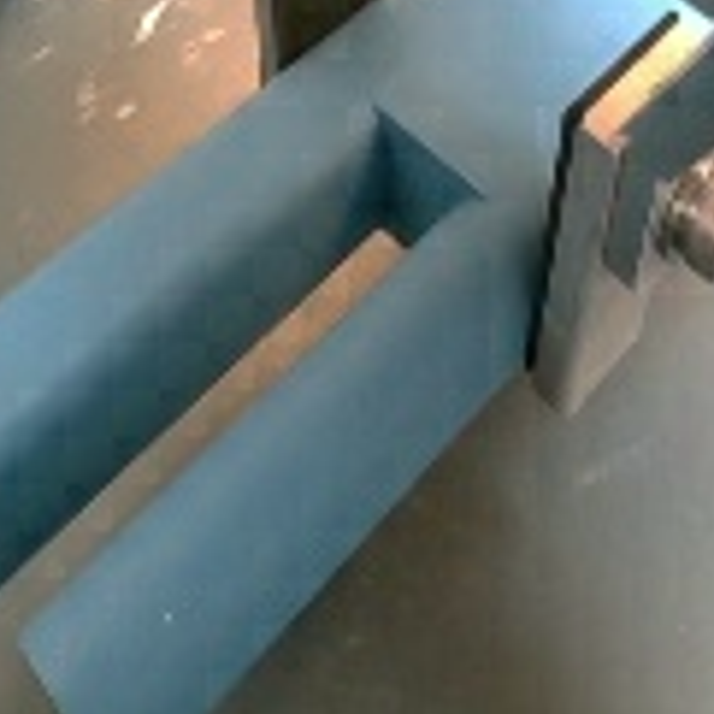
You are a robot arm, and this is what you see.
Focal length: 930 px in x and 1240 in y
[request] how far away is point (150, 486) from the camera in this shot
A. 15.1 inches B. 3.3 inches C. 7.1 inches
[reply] C
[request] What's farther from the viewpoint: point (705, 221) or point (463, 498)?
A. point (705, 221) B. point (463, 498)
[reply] B
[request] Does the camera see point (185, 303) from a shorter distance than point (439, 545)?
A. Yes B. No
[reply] A
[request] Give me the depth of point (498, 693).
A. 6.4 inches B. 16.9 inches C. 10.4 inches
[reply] A
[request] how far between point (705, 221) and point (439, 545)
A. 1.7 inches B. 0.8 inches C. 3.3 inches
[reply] C
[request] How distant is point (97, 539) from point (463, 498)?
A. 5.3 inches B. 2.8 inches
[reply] B
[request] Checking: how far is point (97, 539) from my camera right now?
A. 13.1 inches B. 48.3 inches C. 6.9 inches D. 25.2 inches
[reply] C
